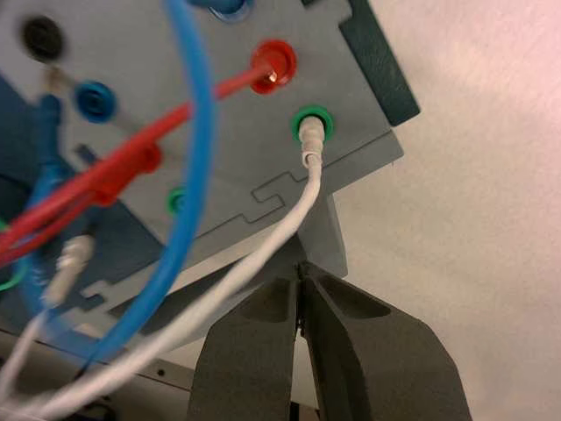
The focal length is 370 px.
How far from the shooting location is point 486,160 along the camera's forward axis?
0.212 m

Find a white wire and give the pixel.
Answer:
[257,254]

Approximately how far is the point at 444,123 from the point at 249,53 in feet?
0.446

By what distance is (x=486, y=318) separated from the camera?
275 millimetres

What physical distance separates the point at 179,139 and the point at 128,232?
0.153 ft

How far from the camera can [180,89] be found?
11.5cm

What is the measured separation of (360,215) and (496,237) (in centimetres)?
8.8

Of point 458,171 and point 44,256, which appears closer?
point 44,256

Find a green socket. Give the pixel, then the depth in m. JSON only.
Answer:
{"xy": [328, 122], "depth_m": 0.116}

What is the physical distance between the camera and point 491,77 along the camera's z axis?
188 millimetres

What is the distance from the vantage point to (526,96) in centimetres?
19.3

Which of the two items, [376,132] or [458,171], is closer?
[376,132]

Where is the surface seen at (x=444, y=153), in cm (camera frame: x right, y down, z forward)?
(9.3, -3.2, 21.1)

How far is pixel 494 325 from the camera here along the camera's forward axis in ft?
0.910

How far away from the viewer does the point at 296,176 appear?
0.422ft

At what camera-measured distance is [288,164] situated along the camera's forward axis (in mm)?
127

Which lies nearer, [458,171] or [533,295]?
[458,171]

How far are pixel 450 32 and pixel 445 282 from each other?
0.161 meters

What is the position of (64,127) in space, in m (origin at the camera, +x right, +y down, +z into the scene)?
(-0.073, -0.028, 0.124)
